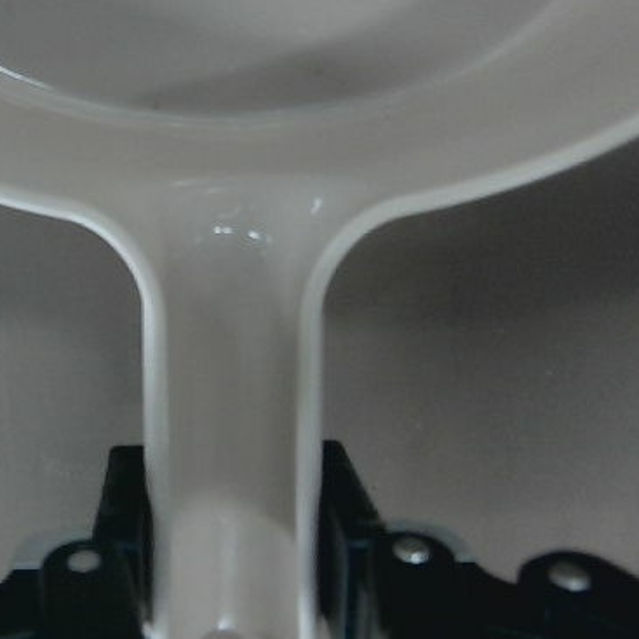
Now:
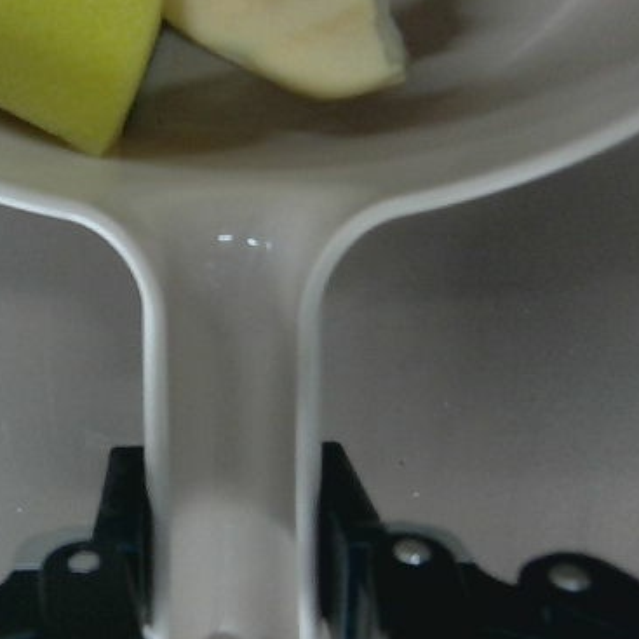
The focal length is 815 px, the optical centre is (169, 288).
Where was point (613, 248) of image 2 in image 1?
[591, 265]
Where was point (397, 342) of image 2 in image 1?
[369, 363]
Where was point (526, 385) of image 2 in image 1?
[502, 407]
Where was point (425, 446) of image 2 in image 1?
[398, 470]
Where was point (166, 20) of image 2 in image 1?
moved
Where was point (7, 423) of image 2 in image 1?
out of view
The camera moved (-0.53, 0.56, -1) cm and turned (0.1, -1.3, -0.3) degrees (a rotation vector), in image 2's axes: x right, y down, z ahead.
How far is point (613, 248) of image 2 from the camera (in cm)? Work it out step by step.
Match in image 1: (591, 265)
Lens distortion: small
Corrected for the turn = (591, 265) rotated by (-0.1, 1.3, 0.3) degrees = (615, 268)
Parallax in y = 268 − 248 = 20 px
Pixels from centre = 268 − 288 = -20 px
Depth = (focal length × move down − pixels from centre × move ahead) / parallax = (815 × 0.56 − (-20) × (-1)) / 20 = (456.4 − 20) / 20 = 436.4 / 20 = 21.8 cm
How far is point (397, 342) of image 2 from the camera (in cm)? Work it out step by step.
Match in image 1: (369, 363)
Lens distortion: small
Corrected for the turn = (369, 363) rotated by (-0.1, 1.3, 0.3) degrees = (388, 366)
Parallax in y = 366 − 342 = 24 px
Pixels from centre = 366 − 288 = 78 px
Depth = (focal length × move down − pixels from centre × move ahead) / parallax = (815 × 0.56 − 78 × (-1)) / 24 = (456.4 − (-78)) / 24 = 534.4 / 24 = 22.3 cm
